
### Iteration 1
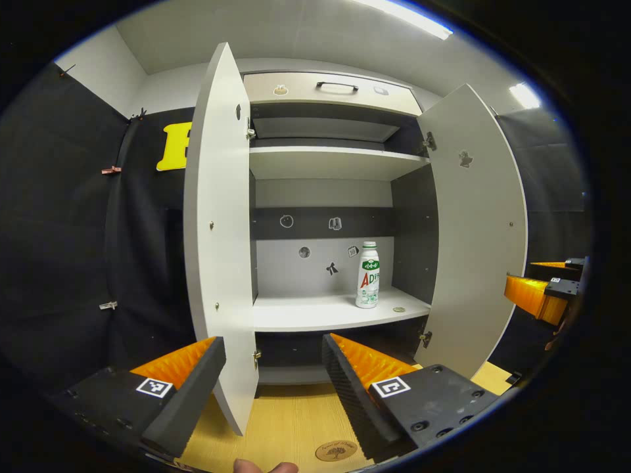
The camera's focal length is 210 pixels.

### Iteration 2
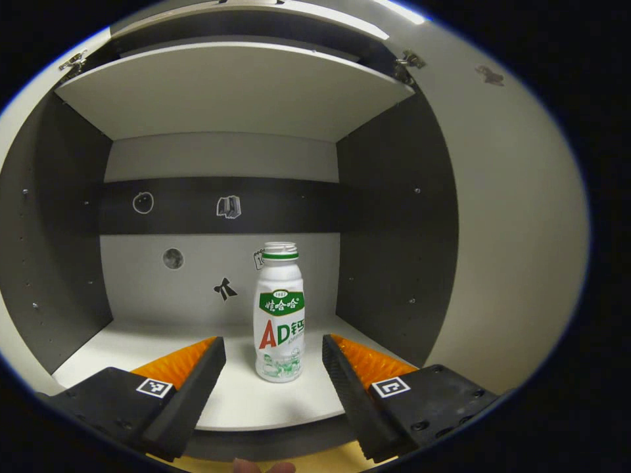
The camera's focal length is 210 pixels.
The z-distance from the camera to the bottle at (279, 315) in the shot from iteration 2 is 20.6 cm.
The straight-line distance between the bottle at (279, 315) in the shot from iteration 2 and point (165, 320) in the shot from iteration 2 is 30.1 cm.
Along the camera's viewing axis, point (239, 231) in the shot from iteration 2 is 36.9 cm out.
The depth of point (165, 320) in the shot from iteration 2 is 31.5 cm.
